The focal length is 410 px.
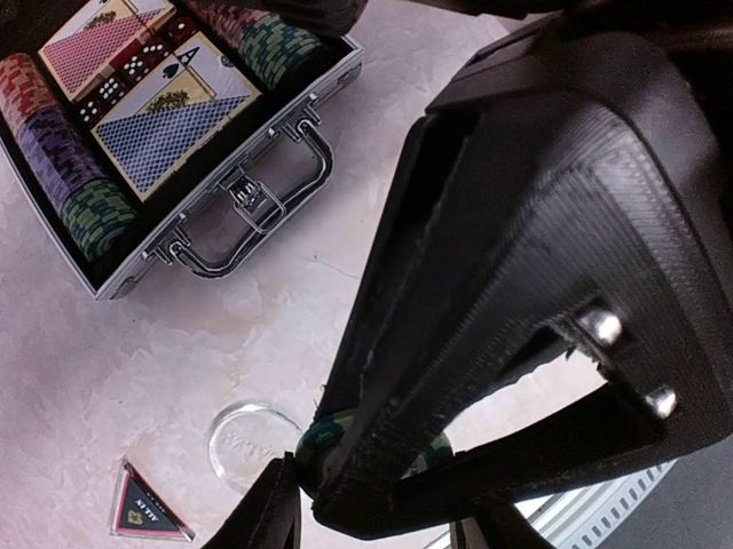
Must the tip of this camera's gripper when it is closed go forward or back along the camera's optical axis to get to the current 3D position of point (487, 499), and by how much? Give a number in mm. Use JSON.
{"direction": "back", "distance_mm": 28}

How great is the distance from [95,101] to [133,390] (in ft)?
0.610

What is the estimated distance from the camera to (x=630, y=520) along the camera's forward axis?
252 millimetres

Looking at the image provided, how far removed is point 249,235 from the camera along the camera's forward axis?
0.219 meters

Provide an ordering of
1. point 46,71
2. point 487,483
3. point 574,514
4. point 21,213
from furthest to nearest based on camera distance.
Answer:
point 574,514
point 21,213
point 46,71
point 487,483

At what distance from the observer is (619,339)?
0.143 ft

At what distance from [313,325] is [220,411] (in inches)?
3.14

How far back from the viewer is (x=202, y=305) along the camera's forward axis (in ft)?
0.741

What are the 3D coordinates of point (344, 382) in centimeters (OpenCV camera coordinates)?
(-0.5, 2.3, 8.4)

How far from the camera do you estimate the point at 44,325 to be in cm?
21.5

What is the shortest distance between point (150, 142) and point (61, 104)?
0.274 feet

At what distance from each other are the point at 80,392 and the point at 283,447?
14.5cm

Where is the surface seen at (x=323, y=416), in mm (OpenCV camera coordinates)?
(-10, 32, 89)

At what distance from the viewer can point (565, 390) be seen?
247 mm

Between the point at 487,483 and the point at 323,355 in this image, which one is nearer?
the point at 487,483

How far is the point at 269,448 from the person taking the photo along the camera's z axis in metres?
0.226

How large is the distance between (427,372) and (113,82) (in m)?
0.259

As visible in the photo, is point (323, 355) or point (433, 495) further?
point (323, 355)

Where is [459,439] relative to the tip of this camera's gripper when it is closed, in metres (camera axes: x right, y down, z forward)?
(0.058, 0.054, 0.146)

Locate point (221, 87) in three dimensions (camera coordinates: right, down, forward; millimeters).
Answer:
(-82, -106, 201)

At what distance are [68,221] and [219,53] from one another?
0.128m

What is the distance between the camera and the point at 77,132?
0.635ft

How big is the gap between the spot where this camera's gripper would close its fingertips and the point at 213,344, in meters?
0.162

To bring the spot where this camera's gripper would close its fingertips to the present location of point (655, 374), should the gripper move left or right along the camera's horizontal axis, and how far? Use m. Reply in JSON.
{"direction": "right", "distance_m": 0.038}

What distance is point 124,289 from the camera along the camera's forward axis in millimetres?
212

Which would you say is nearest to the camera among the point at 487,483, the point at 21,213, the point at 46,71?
the point at 487,483

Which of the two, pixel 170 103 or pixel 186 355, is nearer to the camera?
pixel 170 103
